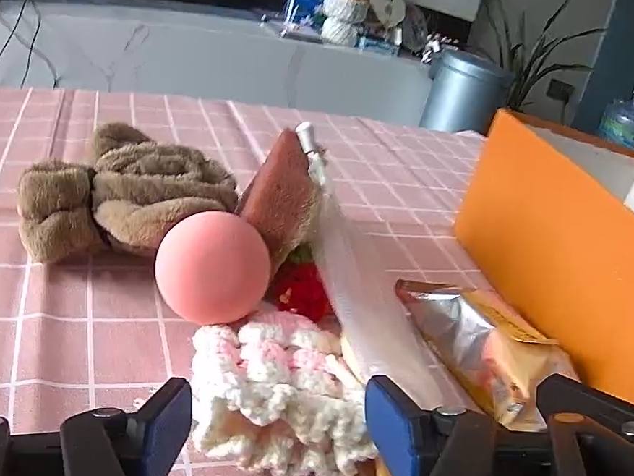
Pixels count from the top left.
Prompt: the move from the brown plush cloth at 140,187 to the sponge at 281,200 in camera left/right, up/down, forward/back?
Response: right by 76 mm, down by 9 mm, back by 12 mm

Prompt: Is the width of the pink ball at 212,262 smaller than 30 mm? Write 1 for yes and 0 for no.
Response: 0

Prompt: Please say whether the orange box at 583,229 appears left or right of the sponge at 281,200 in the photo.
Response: right

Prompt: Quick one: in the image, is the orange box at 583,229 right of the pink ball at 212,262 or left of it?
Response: right

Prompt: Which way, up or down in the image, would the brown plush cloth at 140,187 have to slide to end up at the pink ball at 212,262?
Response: down

